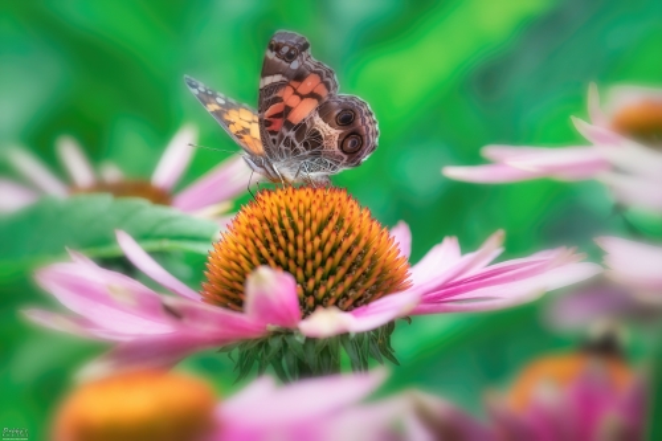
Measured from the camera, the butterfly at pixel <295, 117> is 22.7cm away.
